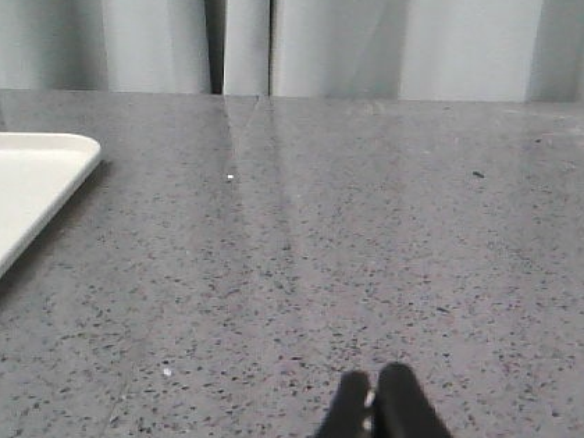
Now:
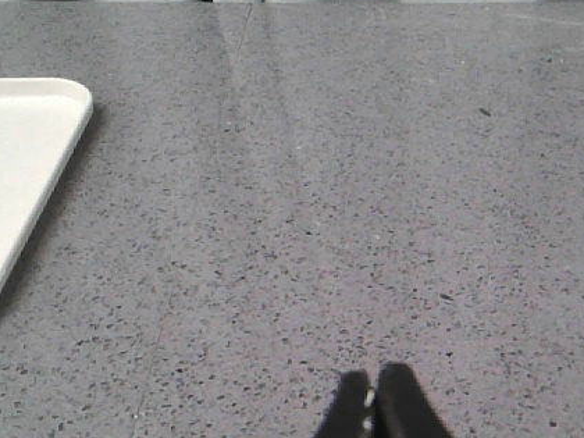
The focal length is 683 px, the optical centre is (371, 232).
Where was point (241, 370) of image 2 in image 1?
[230, 363]
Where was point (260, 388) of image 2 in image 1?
[249, 378]
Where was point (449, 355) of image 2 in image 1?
[446, 355]
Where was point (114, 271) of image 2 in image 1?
[107, 282]
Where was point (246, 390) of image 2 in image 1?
[235, 379]
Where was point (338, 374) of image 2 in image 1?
[332, 370]
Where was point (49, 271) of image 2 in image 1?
[40, 281]
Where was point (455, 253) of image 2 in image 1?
[451, 277]
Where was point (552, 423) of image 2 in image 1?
[555, 413]
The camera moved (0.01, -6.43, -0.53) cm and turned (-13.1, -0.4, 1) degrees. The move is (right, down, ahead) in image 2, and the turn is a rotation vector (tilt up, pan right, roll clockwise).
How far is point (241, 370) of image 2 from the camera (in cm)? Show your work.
Match in image 1: (230, 363)
Lens distortion: small
Without the rotation = (230, 363) rotated by (13.1, 0.4, -1) degrees = (238, 208)
Shift in y = 208 - 370 = -162 px
Pixels from centre = 208 - 232 = -24 px
Depth = (focal length · move down - pixels from centre · move ahead) / shift = (683 · (-6.43) - (-24) · (-0.53)) / (-162) = (-4391.69 - 12.72) / (-162) = -4404.41 / (-162) = 27.2 cm
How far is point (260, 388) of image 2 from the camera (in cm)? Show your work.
Match in image 1: (249, 378)
Lens distortion: small
Without the rotation = (249, 378) rotated by (13.1, 0.4, -1) degrees = (258, 222)
Shift in y = 222 - 388 = -166 px
Pixels from centre = 222 - 232 = -10 px
Depth = (focal length · move down - pixels from centre · move ahead) / shift = (683 · (-6.43) - (-10) · (-0.53)) / (-166) = (-4391.69 - 5.3) / (-166) = -4396.99 / (-166) = 26.5 cm
